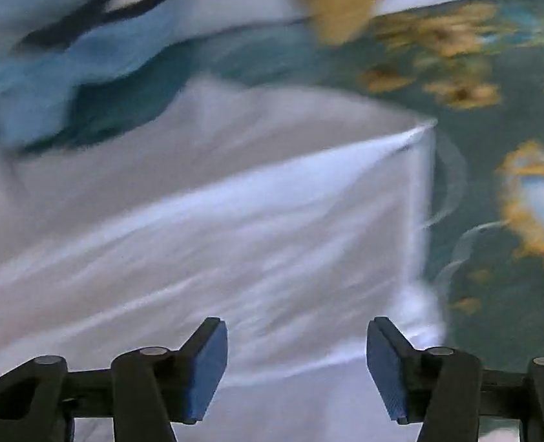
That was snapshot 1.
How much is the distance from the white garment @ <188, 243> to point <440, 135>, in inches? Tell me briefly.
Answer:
Best guess: 6.4 in.
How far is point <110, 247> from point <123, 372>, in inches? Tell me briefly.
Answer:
Estimated: 7.0 in.
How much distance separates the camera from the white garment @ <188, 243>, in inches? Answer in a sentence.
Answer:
It's about 9.9 in away.
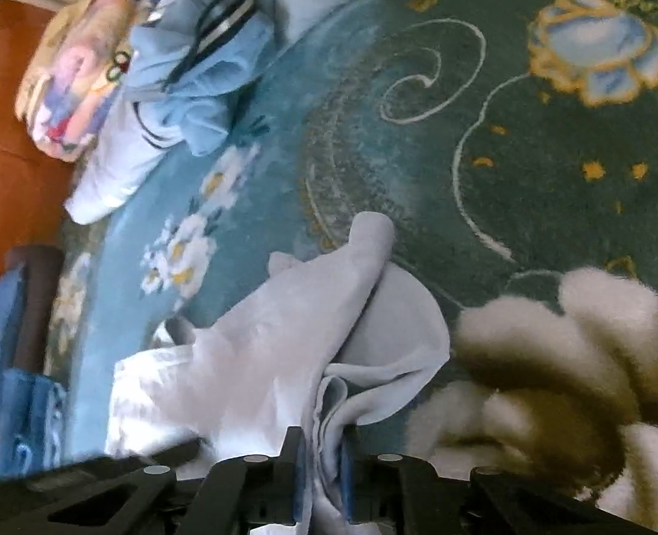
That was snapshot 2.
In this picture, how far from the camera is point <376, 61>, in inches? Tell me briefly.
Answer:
Estimated at 11.3 in.
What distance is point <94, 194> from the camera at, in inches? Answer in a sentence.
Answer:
I'd estimate 24.2 in.
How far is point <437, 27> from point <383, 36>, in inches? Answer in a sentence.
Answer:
It comes to 2.0 in.
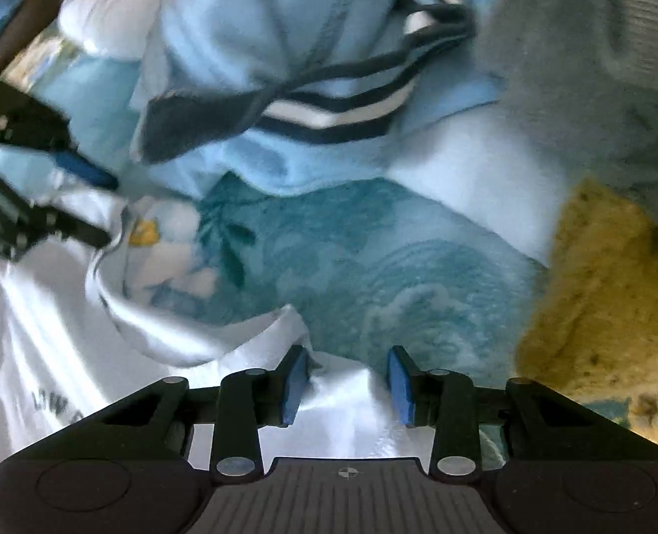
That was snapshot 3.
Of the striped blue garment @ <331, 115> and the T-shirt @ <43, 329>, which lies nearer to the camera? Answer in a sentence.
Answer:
The striped blue garment is closer to the camera.
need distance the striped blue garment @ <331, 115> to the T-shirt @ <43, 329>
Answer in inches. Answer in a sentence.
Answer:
It comes to 9.0 in.
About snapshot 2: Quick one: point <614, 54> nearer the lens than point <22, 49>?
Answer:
yes
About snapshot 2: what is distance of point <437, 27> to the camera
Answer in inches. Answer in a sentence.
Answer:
It's roughly 9.9 in from the lens.
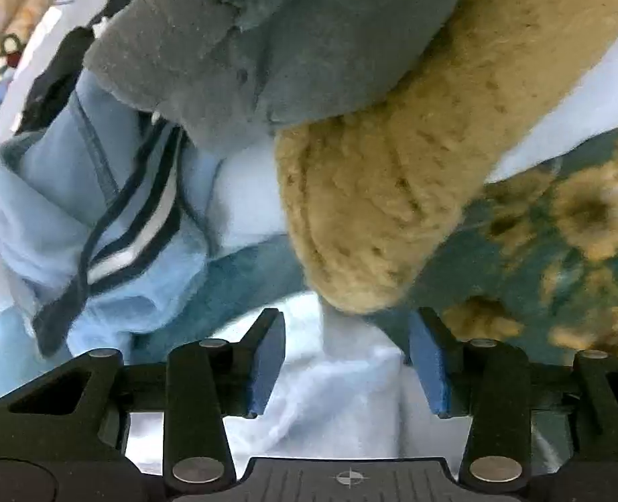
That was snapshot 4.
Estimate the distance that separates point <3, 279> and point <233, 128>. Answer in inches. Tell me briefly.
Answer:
approx 13.6 in
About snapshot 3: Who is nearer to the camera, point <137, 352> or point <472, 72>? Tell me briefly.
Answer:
Going with point <472, 72>.
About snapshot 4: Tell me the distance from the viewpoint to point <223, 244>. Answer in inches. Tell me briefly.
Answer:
About 10.7 in.
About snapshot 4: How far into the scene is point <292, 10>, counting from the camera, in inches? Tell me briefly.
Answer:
Depth: 5.5 in.
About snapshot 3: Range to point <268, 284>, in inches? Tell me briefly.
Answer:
Approximately 7.5 in.
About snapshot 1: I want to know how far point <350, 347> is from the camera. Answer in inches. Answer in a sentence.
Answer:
I'd estimate 8.9 in.
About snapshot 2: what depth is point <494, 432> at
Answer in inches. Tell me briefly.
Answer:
Roughly 5.9 in.
